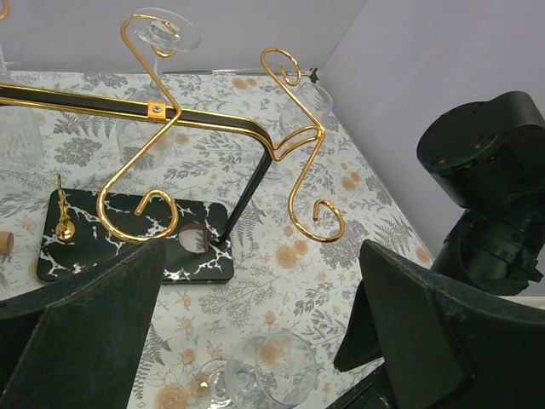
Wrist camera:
what is distance of the point at (528, 247) to the camera
[centimeters] Reply in plain English.
22.9 cm from the camera.
Quick sanity check: the point at (507, 64) more than 110 cm out from the camera?
no
The point at (496, 325): more than 10 cm from the lens or not?
no
Along the viewing direction, how far away is the point at (92, 329)? [centimeters] Reply in plain English.
Roughly 8.8 cm.
Pick the farther one: the point at (100, 342) or the point at (467, 270). Reply in plain English.
Looks like the point at (467, 270).
Checking: how far is the point at (100, 342) from the point at (194, 142)? [centimeters] Reply in plain English.
Just about 59.1 cm.
Not the pixel distance, the real one: how far is the point at (92, 329) from the point at (507, 64)? [centimeters] Reply in plain English.
About 80.2 cm, straight-line.
how far is the point at (496, 325) from the point at (528, 247) in real life
[centimeters] Reply in plain English.
Estimated: 21.7 cm.
